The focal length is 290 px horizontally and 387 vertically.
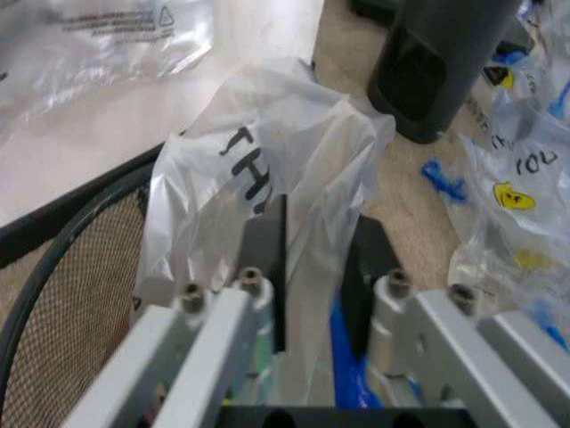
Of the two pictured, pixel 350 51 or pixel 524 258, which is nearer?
pixel 524 258

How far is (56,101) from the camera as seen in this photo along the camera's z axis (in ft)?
1.073

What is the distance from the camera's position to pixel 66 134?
386 millimetres

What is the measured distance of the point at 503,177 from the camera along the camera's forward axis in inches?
22.94

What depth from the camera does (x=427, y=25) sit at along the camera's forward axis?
619 millimetres

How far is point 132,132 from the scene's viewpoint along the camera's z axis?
457 mm

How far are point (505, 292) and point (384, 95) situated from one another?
42.5 cm

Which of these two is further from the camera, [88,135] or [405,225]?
[405,225]

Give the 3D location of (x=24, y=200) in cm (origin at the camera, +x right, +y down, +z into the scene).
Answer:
(-35.2, -1.7, 39.0)

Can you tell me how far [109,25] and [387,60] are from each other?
0.613m

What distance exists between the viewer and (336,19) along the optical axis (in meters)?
0.972

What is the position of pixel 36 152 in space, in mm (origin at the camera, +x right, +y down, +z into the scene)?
(-318, -62, 370)

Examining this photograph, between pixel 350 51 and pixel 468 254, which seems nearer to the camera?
pixel 468 254

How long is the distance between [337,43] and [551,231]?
653 millimetres

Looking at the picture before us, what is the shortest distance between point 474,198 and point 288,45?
464mm

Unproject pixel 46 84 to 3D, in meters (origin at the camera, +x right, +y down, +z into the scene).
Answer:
(-0.258, -0.108, 0.312)

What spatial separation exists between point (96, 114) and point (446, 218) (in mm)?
671

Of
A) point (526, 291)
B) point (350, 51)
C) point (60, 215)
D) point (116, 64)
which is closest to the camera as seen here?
point (116, 64)

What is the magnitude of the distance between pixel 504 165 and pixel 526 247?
0.423ft

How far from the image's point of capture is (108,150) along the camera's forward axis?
0.442m

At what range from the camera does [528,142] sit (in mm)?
503

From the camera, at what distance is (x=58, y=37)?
30.5 centimetres

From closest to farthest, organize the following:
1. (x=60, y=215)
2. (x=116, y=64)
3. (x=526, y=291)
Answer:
(x=116, y=64), (x=60, y=215), (x=526, y=291)
